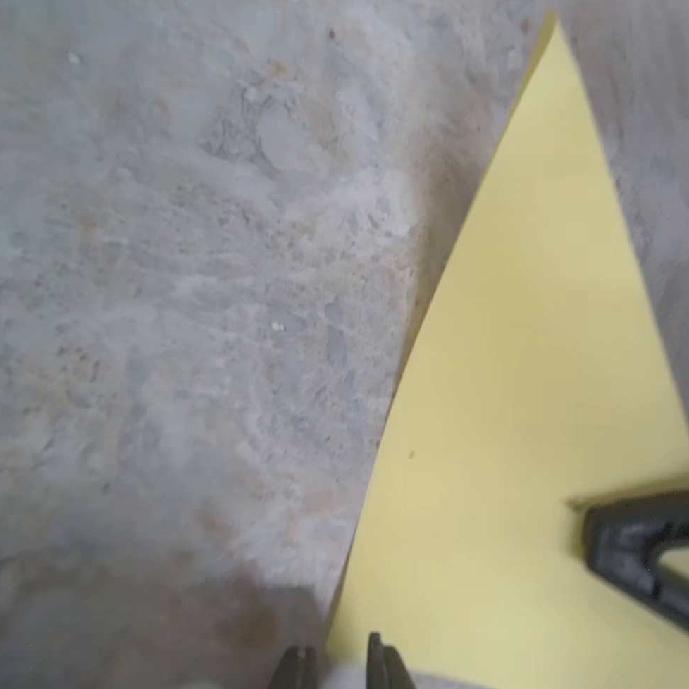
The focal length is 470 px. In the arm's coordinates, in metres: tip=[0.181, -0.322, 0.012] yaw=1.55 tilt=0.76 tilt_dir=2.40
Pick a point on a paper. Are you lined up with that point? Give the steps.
Paper: at (526, 390)
Going straight down, the gripper lands at: (342, 656)
Gap right in the image ≈ 0.051 m
Gap up in the image ≈ 0.053 m
Image right, in the arm's axes = (cos(yaw), sin(yaw)) = (cos(1.55), sin(1.55)) = (0.021, 1.000)
Image up, in the arm's axes = (-sin(yaw), cos(yaw)) = (-1.000, 0.021)
Move = gap right * image right + gap up * image up = 0.051 * (0.021, 1.000) + 0.053 * (-1.000, 0.021) = (-0.052, 0.052) m
New position = tip + move = (0.181, -0.322) + (-0.052, 0.052) = (0.129, -0.270) m
Length of the move = sqrt((-0.052)^2 + 0.052^2) = 0.074 m
Lined up (within 0.02 m)? 0.074 >= 0.02, so no
